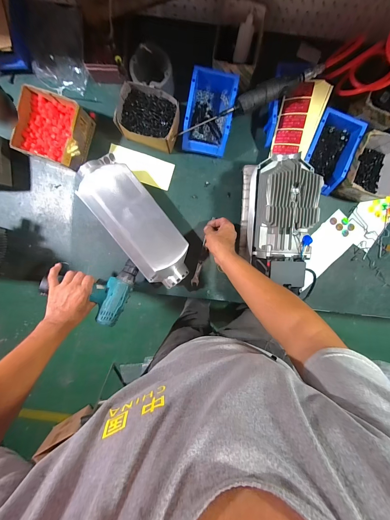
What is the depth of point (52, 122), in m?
0.54
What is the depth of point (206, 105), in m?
0.56
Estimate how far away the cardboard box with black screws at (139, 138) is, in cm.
59.3
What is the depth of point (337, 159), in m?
0.58
